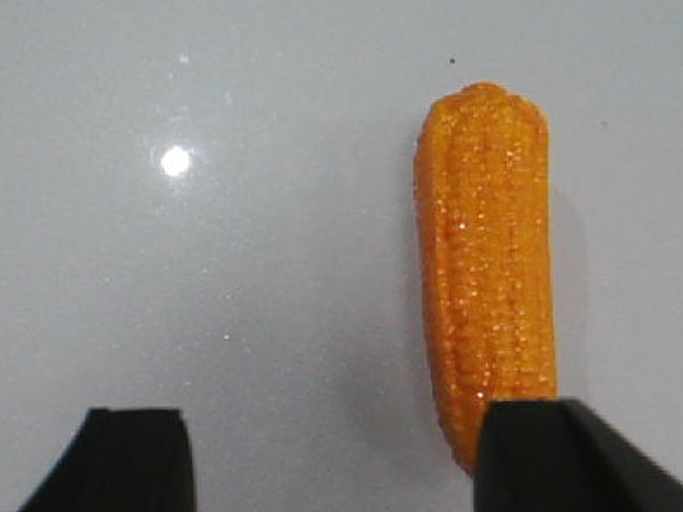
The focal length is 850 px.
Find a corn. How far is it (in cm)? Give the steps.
Position in the image: (483, 213)
Edge pixels: (422, 279), (548, 274)
Apparent size = √((548 - 422)² + (279 - 274)²) = 126 px
Physical size ≈ 4.0 cm
Distance from the camera = focal length × physical size / apparent size = 850 × 4.0 / 126 = 27.0 cm
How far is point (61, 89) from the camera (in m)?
0.363
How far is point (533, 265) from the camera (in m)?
0.269
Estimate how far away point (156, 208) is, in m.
0.334
